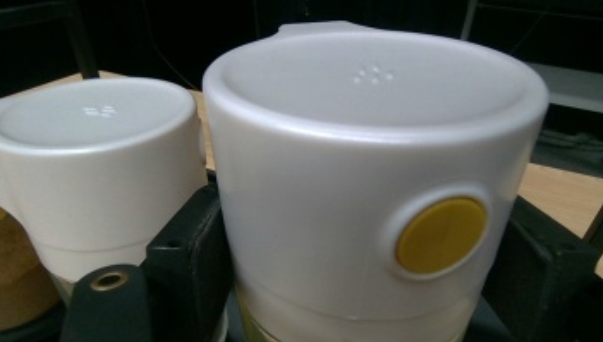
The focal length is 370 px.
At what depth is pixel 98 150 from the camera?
0.091 meters

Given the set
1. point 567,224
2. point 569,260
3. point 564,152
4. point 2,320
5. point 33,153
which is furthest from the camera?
point 564,152

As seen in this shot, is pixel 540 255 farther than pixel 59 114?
No

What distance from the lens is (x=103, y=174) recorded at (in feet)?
0.308

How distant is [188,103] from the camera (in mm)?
112

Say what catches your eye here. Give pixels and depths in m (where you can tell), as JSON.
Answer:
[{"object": "jar", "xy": [368, 205], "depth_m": 0.044}, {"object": "yellow button", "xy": [440, 234]}]

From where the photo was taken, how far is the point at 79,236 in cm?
10.2

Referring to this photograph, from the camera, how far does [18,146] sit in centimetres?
9.0

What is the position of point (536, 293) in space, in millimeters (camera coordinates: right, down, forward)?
(42, 22, 64)

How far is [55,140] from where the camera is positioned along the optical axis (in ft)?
0.306

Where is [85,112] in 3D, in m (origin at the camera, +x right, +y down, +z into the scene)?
(-0.060, -0.016, 0.106)

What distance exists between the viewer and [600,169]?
168.0cm

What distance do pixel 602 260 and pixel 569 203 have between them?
0.069 meters

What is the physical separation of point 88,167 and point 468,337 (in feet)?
0.609

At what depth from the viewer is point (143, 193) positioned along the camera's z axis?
10.2 cm

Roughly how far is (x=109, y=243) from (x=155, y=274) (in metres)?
0.041

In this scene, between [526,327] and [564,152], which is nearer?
[526,327]

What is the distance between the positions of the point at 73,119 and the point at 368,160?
0.304 feet
